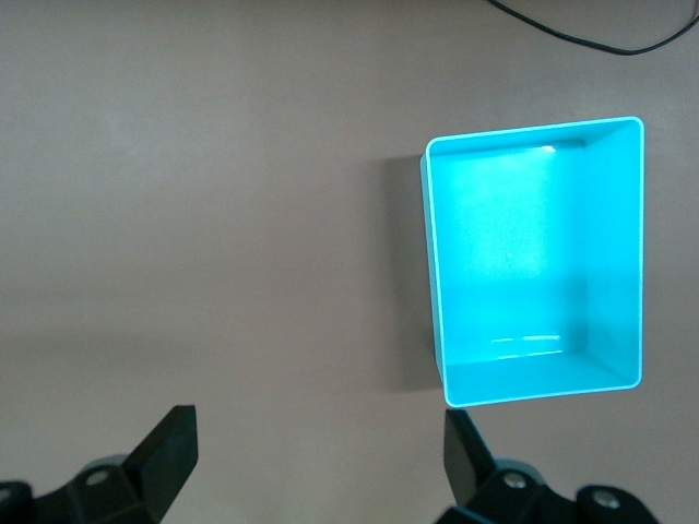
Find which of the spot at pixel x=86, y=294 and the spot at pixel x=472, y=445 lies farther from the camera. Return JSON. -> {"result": "spot at pixel x=86, y=294"}
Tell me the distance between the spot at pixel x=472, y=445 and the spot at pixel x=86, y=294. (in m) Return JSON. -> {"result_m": 0.620}
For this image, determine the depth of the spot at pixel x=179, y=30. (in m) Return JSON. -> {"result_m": 0.532}
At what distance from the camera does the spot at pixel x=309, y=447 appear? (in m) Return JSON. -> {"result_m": 0.629}
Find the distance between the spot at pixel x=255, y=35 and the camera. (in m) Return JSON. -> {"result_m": 0.534}
